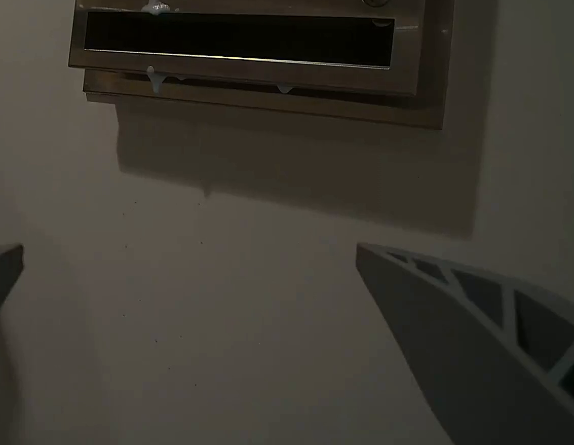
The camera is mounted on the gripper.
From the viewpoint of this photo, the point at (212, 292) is 457 mm away.
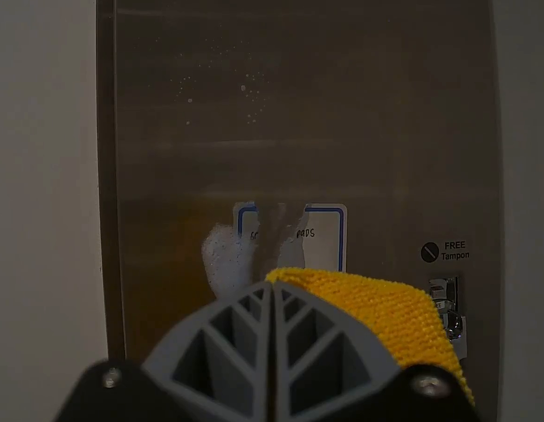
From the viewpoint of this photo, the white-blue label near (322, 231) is 336 mm away.
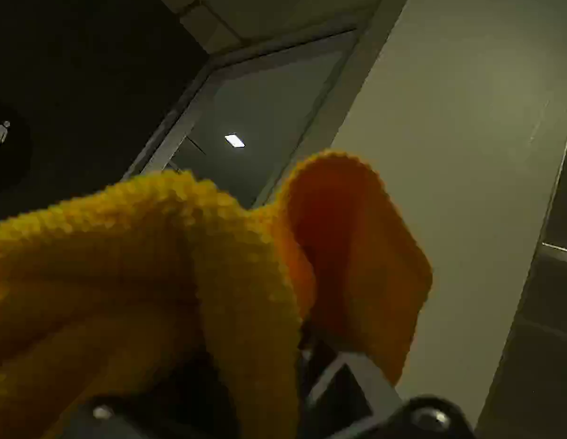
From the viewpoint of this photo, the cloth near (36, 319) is 69 mm away.
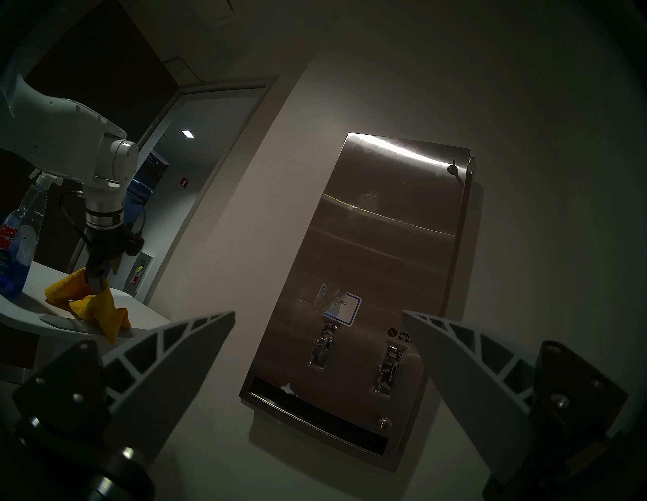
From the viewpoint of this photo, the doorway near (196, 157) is 3360 mm away.
